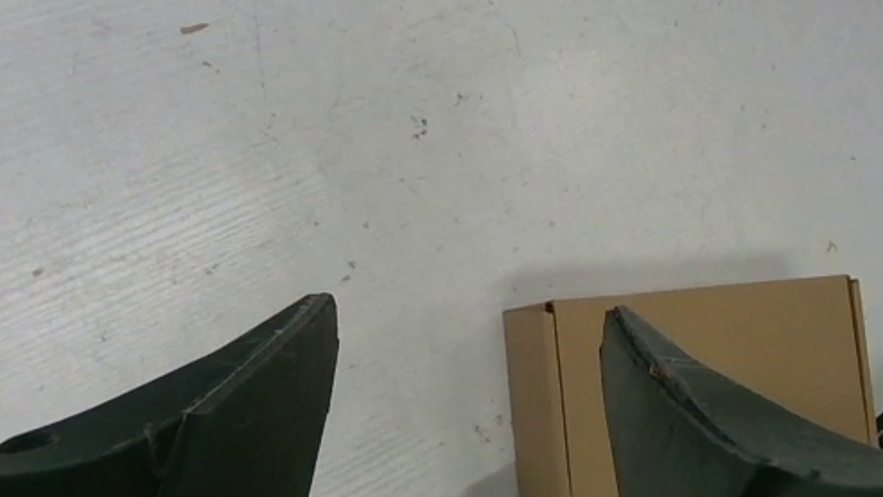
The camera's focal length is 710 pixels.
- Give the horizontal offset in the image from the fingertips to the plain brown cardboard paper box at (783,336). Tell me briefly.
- 0.147 meters to the right, approximately.
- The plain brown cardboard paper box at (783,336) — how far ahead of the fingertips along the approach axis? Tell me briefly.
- 0.101 meters in the pointing direction.
